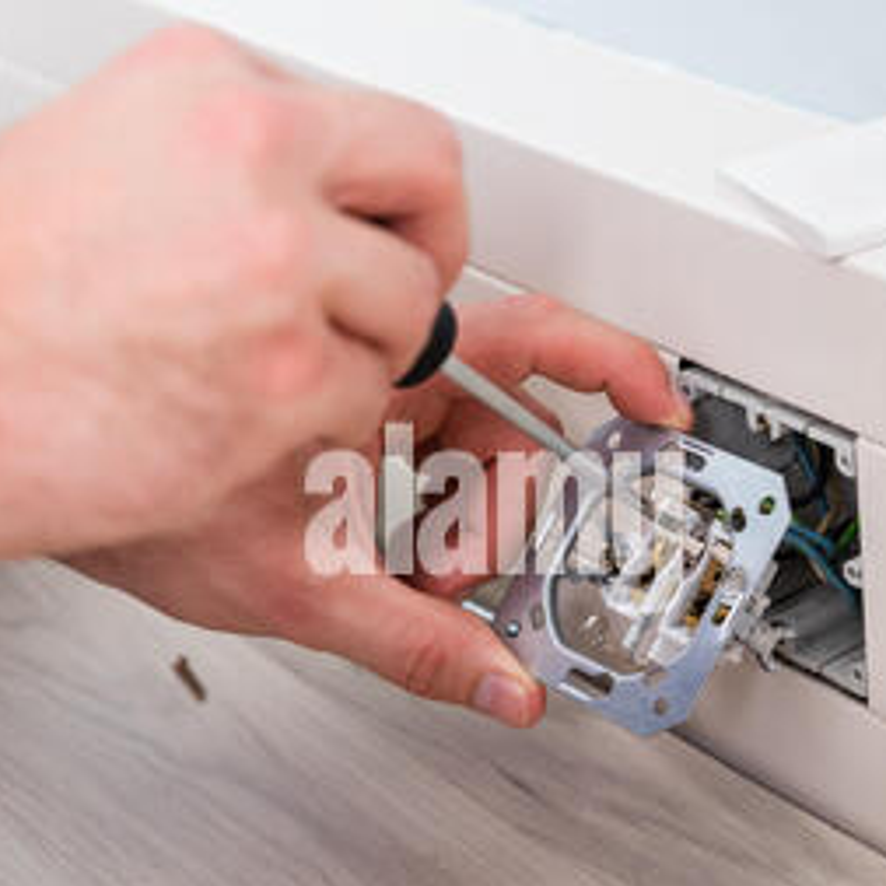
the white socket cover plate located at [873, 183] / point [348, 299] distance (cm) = 17.1
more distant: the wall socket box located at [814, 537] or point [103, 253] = wall socket box located at [814, 537]
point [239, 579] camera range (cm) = 66.4
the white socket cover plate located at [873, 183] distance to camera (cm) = 61.6
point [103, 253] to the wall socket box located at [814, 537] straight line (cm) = 25.2
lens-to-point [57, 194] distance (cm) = 49.5
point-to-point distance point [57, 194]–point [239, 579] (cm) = 18.9
